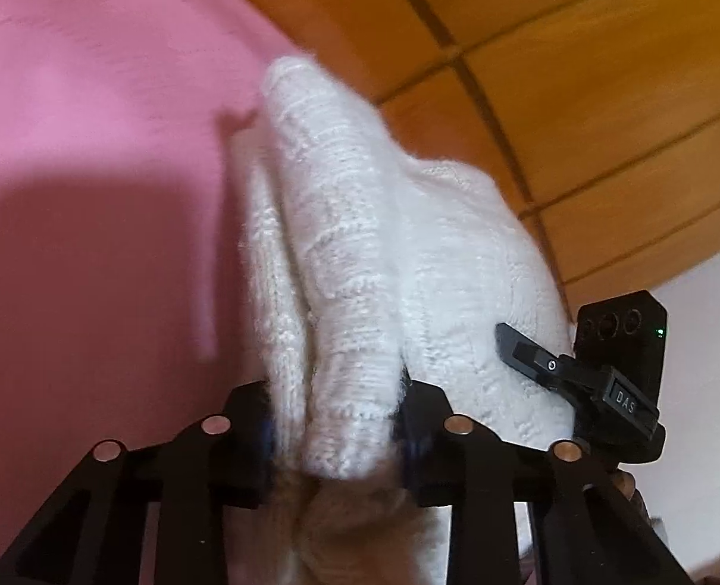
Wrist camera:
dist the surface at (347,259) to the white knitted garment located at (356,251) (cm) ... 0.4
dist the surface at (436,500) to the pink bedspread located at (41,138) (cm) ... 16.2
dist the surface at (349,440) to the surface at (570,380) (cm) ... 13.7
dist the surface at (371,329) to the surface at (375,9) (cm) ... 41.1
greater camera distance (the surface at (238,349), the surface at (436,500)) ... surface at (238,349)
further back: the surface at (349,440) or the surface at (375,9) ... surface at (375,9)
